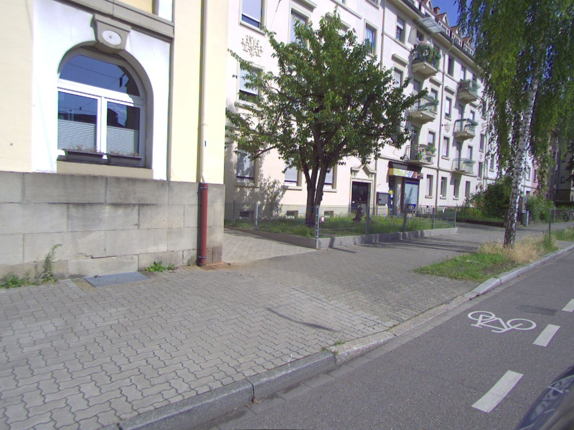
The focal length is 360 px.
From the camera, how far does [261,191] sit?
626 inches

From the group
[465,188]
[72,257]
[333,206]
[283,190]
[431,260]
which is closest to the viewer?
[72,257]

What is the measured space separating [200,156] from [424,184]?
23.9 metres

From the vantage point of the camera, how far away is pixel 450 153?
100ft

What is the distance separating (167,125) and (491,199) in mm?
26650

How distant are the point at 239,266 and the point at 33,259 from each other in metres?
3.40

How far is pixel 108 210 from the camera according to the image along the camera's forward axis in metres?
5.57

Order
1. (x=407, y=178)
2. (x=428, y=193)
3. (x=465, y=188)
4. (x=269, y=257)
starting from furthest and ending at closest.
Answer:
(x=465, y=188)
(x=428, y=193)
(x=407, y=178)
(x=269, y=257)

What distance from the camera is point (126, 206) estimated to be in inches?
227

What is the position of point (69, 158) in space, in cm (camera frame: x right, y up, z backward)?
(-333, 84, -531)

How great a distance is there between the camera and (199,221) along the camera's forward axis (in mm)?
6760

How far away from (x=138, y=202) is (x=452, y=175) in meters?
30.2

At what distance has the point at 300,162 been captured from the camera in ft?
41.9

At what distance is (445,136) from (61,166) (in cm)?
2978

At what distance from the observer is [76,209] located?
525 cm

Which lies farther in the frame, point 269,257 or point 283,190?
point 283,190

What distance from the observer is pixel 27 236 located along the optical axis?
484cm

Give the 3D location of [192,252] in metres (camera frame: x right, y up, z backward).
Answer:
(-1.81, -0.68, -6.72)

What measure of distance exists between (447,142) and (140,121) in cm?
2920

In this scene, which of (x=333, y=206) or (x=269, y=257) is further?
(x=333, y=206)

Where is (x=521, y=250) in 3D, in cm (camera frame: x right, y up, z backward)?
(611, -90, -955)

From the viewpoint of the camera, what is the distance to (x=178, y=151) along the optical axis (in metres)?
6.45

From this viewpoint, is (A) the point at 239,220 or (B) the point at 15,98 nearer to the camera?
(B) the point at 15,98
